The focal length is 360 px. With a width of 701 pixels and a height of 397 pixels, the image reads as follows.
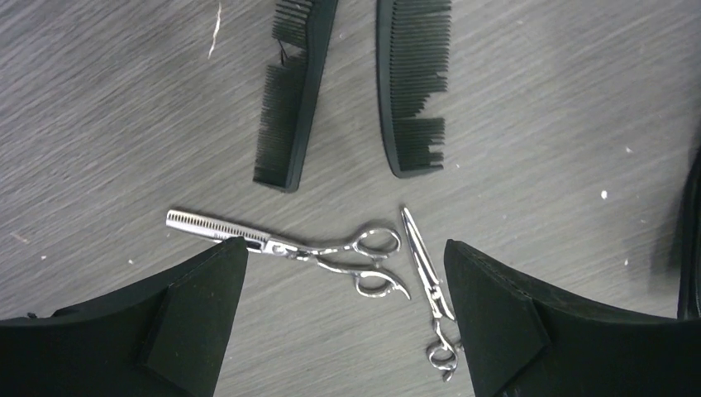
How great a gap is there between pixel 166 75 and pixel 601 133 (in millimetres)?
239

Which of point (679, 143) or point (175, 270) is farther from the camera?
point (679, 143)

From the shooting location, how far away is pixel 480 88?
0.615ft

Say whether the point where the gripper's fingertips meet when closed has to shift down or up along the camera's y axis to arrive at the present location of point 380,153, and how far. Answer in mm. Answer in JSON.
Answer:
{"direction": "up", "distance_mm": 44}

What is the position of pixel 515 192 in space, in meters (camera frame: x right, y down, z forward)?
(0.100, -0.004, 0.217)

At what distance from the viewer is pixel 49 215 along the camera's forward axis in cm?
21.8

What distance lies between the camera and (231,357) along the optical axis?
28.1 centimetres

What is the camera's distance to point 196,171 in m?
0.207

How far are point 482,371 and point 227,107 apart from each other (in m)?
0.168

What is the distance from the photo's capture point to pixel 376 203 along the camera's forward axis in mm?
218

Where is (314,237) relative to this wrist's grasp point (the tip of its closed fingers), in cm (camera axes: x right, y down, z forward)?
(-2.0, 0.6, 8.0)

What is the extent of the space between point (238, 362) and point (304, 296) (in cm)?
9.0

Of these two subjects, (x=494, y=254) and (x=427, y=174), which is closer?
(x=427, y=174)

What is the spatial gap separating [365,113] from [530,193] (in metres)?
0.113

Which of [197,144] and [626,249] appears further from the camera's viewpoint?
[626,249]

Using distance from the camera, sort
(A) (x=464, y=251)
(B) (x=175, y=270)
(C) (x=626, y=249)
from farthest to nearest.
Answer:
(C) (x=626, y=249) → (A) (x=464, y=251) → (B) (x=175, y=270)

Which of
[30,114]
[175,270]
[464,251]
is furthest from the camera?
[30,114]

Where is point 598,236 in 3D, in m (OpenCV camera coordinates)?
(0.163, 0.025, 0.233)

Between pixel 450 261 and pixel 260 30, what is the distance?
139mm

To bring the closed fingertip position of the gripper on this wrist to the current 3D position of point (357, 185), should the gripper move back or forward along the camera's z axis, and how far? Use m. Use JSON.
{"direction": "forward", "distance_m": 0.063}

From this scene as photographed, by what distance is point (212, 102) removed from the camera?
0.618 ft

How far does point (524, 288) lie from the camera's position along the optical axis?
89 millimetres

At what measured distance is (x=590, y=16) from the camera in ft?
0.566

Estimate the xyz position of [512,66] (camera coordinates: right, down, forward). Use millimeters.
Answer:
(83, -68, 183)

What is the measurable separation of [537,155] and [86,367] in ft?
0.716

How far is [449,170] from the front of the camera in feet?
0.686

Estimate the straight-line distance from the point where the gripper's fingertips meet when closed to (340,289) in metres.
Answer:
0.110
